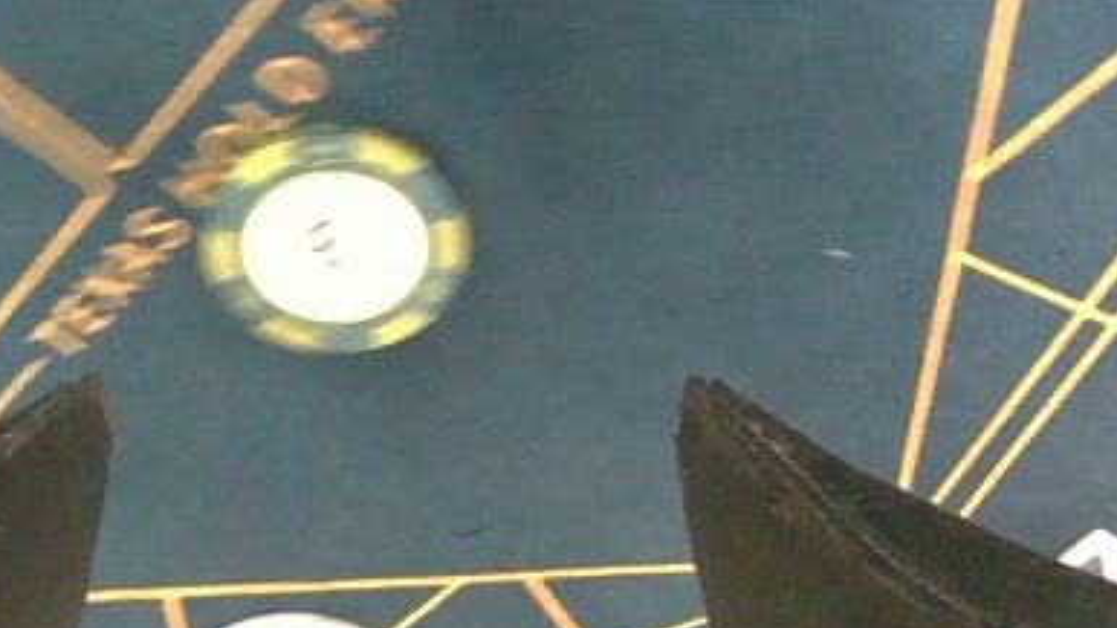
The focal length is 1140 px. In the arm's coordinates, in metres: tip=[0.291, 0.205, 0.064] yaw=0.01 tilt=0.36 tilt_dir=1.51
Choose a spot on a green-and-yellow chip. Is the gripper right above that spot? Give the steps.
Green-and-yellow chip: pixel (334, 244)
Where the gripper would land: (395, 258)
Gap right in the picture ≈ -0.010 m
Gap up in the picture ≈ 0.003 m
Picture right, in the arm's axes = (cos(yaw), sin(yaw)) = (cos(0.01), sin(0.01)) = (1.000, 0.010)
Picture up, in the arm's axes = (-sin(yaw), cos(yaw)) = (-0.010, 1.000)
Move = gap right × picture right + gap up × picture up = -0.010 × (1.000, 0.010) + 0.003 × (-0.010, 1.000) = (-0.010, 0.003) m
New position = tip + move = (0.291, 0.205) + (-0.010, 0.003) = (0.281, 0.208) m
Length of the move = √((-0.010)² + 0.003²) = 0.010 m
Lined up (within 0.02 m)? 0.010 < 0.02, so yes
